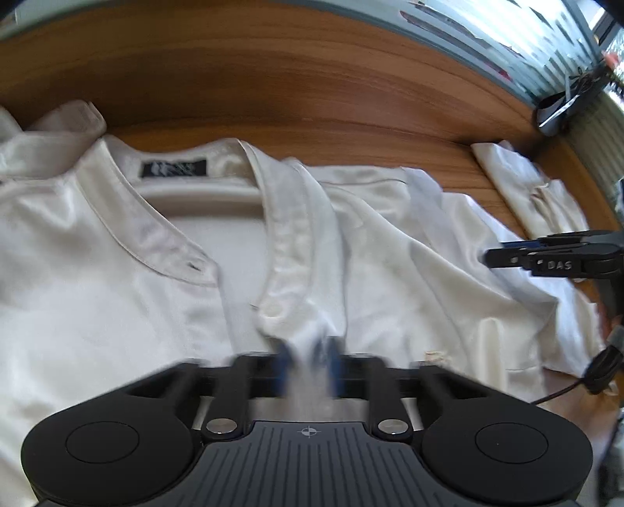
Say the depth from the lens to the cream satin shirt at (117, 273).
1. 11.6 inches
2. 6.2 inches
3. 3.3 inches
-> 2.
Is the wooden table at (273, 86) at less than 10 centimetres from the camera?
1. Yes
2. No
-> 2.
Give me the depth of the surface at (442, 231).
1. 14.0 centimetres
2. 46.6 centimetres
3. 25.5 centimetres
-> 3.
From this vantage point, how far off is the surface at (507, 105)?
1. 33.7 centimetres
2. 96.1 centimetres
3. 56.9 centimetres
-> 1.
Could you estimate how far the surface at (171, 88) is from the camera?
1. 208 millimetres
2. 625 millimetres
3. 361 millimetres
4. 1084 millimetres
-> 1.
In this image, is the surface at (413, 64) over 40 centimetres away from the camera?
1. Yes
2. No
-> 2.
